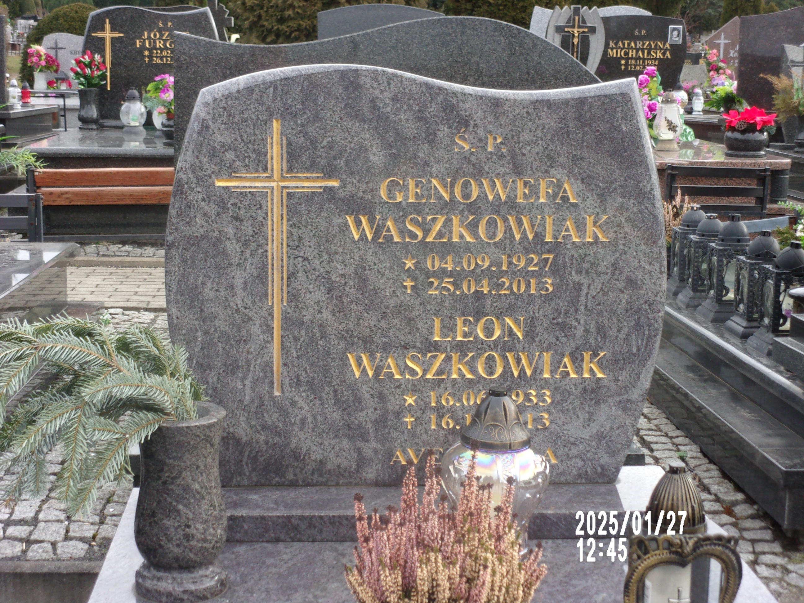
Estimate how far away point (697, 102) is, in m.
12.135
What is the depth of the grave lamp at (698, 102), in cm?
1218.2
